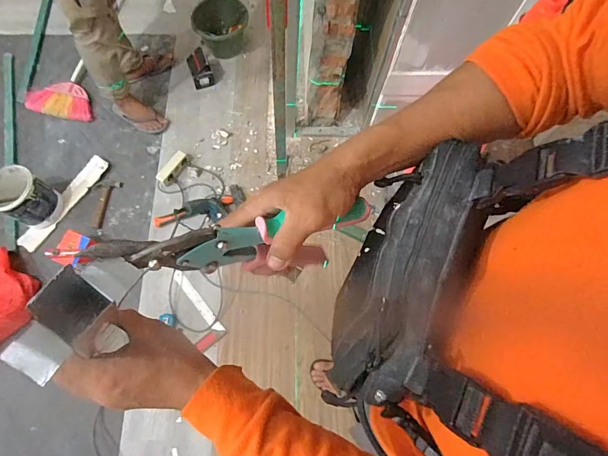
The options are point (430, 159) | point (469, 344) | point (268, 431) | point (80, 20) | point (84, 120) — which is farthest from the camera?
point (84, 120)

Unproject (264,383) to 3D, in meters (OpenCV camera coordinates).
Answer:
(-0.143, 0.553, 1.333)

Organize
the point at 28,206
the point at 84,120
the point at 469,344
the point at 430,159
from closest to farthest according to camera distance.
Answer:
1. the point at 469,344
2. the point at 430,159
3. the point at 28,206
4. the point at 84,120

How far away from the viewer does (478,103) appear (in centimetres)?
34.8

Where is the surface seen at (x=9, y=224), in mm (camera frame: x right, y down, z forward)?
(-1140, -14, 1386)

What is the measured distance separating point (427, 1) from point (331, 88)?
19.96 inches

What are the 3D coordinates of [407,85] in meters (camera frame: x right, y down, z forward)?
(0.365, -0.507, 1.386)

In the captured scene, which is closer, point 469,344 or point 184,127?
point 469,344

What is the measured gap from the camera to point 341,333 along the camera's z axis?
1.074 ft

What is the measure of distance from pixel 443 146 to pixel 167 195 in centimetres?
134.9

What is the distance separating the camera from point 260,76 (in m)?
1.781

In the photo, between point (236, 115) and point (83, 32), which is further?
point (236, 115)

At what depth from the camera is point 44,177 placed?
150.1cm

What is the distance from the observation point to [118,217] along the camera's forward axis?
148.3 cm

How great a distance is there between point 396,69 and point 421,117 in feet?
3.504

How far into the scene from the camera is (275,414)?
335 mm

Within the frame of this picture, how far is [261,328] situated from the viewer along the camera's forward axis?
1.398m

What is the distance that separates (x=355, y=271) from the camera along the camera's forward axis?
366 mm

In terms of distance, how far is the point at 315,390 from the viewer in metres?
1.324

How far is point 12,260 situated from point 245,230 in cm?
152.2

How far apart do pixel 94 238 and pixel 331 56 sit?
3.676 ft

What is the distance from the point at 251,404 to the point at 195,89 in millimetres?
1620
